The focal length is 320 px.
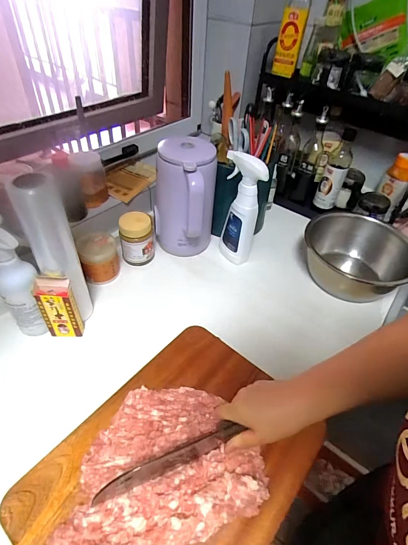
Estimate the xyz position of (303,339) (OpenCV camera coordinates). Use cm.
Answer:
(22.4, 15.0, 71.4)

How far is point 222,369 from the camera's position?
558mm

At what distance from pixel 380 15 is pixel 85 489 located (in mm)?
1203

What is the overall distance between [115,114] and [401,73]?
824 mm

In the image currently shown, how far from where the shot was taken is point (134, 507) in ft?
1.295

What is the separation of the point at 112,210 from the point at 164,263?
0.599ft

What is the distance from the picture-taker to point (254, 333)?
715 millimetres

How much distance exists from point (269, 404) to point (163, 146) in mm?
526

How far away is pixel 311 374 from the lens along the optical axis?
0.397m

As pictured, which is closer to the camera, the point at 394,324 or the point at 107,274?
the point at 394,324

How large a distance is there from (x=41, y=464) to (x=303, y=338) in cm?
54.1

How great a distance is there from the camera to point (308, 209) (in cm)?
97.2

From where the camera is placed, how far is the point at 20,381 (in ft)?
2.053

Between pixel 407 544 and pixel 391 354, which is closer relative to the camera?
pixel 407 544

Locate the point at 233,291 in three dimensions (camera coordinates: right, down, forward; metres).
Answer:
(0.068, 0.045, 0.733)

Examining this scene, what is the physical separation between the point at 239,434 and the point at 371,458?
31.60 inches

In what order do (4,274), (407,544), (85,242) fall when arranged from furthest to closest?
(85,242), (4,274), (407,544)

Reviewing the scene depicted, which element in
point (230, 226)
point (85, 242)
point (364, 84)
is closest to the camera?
point (85, 242)

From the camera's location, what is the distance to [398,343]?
1.229ft

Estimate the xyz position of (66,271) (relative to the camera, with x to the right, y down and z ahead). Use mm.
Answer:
(-249, -2, 575)

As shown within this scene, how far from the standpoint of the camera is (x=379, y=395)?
1.202ft

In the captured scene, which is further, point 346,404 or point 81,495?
point 81,495

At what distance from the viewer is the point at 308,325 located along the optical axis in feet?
2.355
